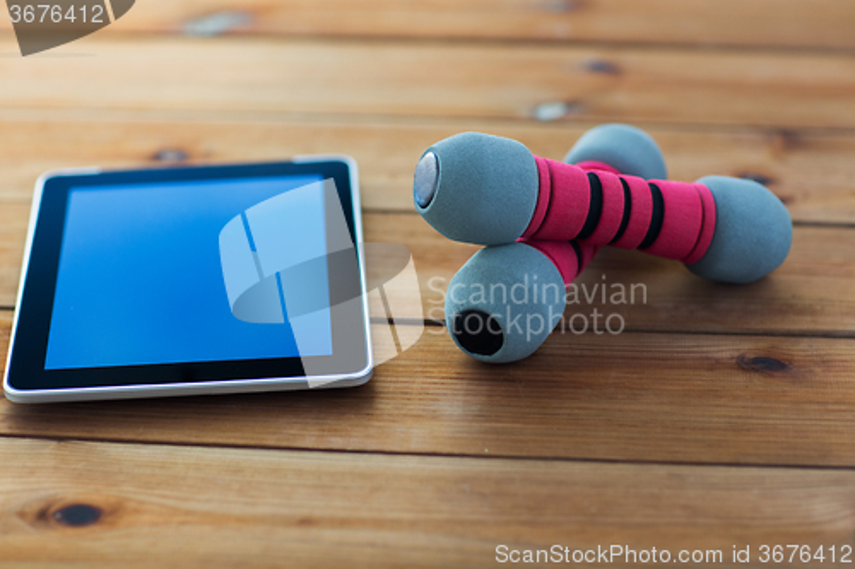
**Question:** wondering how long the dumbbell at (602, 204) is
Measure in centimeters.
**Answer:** ~19.0 cm

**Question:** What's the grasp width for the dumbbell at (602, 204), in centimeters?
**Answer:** ~5.9 cm

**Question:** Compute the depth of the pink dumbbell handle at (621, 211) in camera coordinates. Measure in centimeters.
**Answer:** ~55.9 cm

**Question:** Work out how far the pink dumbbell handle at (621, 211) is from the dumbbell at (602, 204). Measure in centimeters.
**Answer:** ~1.2 cm

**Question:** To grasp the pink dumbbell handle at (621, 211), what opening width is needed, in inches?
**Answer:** ~1.4 in

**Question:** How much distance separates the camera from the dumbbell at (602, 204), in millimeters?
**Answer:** ~554 mm

